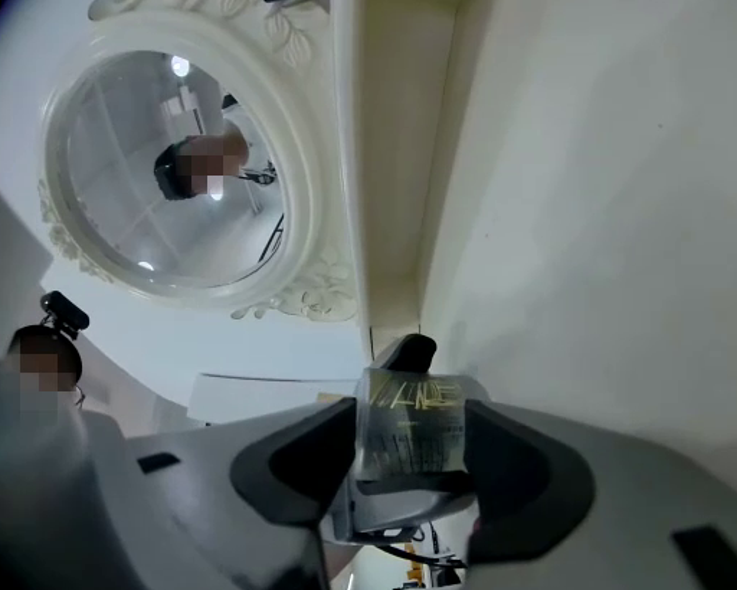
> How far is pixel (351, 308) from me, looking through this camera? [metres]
0.457 m
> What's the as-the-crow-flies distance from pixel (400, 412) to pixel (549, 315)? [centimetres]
7.7 cm
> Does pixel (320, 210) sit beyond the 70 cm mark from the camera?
no
